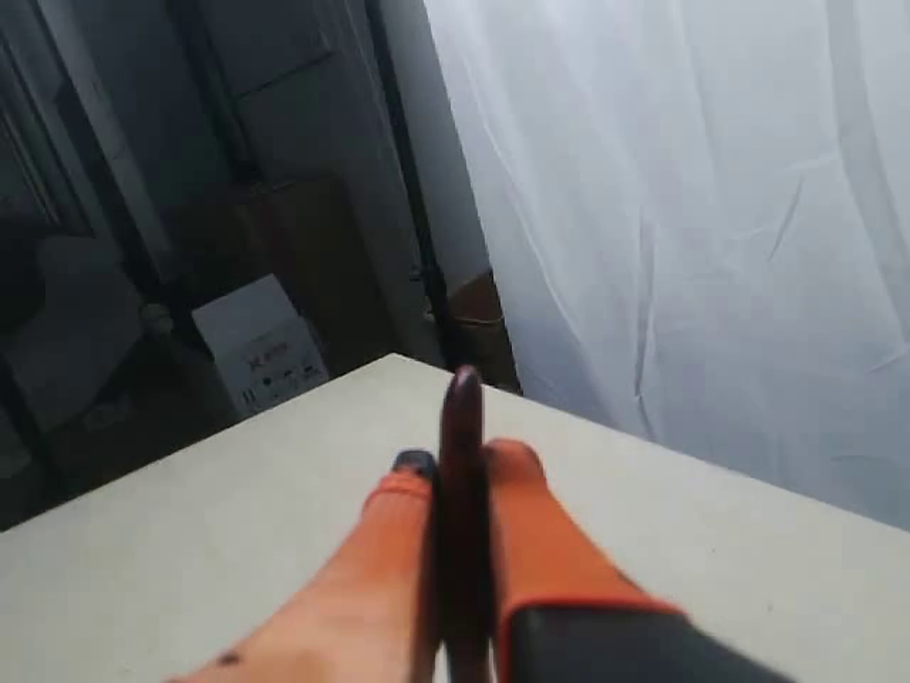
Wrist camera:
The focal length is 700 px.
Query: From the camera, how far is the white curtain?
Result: around 56.2 centimetres
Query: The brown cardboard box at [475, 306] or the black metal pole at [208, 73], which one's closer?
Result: the brown cardboard box
